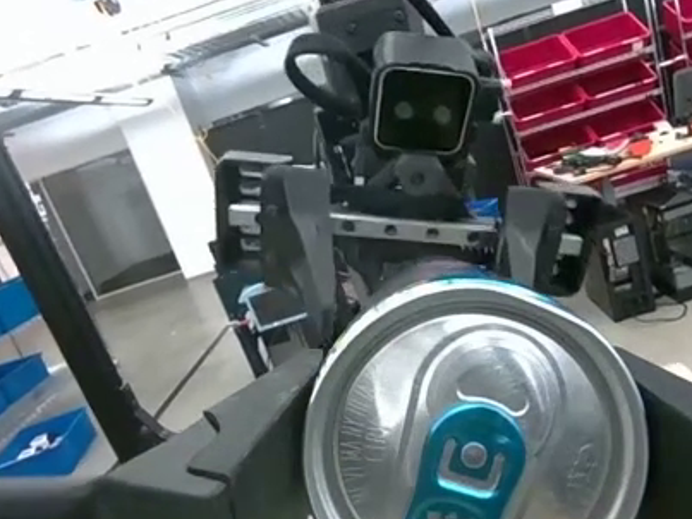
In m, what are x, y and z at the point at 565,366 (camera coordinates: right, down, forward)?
(0.035, 0.017, 0.084)

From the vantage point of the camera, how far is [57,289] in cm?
65.5

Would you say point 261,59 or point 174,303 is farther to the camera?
point 174,303

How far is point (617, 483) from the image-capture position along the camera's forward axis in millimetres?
81

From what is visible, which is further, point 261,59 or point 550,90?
point 261,59

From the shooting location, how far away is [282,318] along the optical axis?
110.02 inches

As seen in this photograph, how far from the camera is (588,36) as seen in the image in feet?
13.11

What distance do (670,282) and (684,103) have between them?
1293mm

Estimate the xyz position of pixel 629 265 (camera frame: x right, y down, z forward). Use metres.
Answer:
(1.471, 0.030, 2.732)

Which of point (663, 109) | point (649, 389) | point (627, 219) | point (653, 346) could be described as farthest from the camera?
point (663, 109)

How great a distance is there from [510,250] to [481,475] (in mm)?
162

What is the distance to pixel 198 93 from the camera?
5147 mm

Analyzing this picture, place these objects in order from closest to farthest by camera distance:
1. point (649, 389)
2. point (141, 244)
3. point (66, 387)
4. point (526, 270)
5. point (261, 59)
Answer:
point (649, 389), point (526, 270), point (66, 387), point (261, 59), point (141, 244)

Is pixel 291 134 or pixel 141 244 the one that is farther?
pixel 141 244

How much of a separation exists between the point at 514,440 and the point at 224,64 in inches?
211.90

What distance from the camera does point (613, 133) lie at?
4084 mm

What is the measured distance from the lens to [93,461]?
3394mm

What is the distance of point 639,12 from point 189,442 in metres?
5.05

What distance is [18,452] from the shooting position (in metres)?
3.46

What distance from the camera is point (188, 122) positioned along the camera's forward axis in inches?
208.84

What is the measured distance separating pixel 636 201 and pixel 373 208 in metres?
3.03

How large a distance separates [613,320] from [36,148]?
203.54 inches

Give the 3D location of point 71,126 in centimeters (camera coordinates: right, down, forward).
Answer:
(-250.8, -122.1, 539.9)
